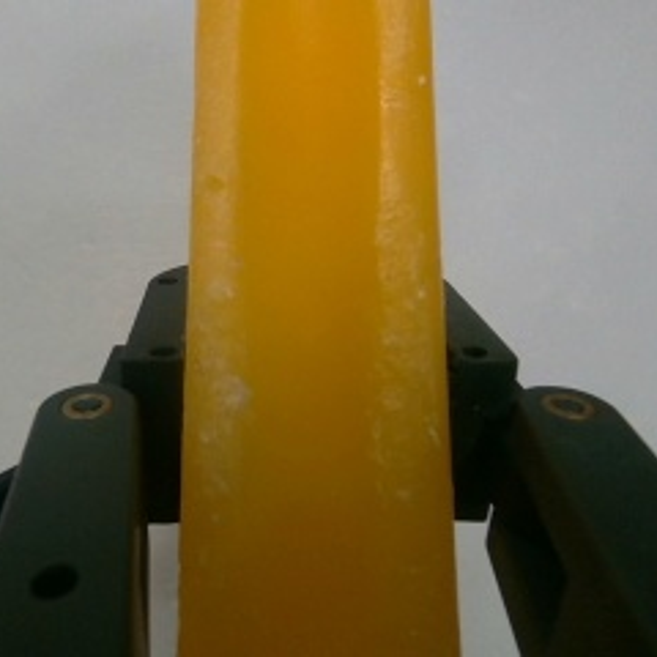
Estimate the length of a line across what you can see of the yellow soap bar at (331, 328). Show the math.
Physical size ~ 3.2 cm
Endpoints: (187, 328), (442, 328)
Size in pixels = 442 - 187 = 255 px
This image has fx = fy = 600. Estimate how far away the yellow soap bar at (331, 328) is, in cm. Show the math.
Depth = focal length * physical size / size in pixels = 600 * 3.2 / 255 = 7.5 cm
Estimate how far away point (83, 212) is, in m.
0.17
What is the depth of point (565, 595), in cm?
6.2
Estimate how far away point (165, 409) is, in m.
0.09
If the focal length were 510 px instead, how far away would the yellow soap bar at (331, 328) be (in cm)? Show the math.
Depth = focal length * physical size / size in pixels = 510 * 3.2 / 255 = 6.4 cm
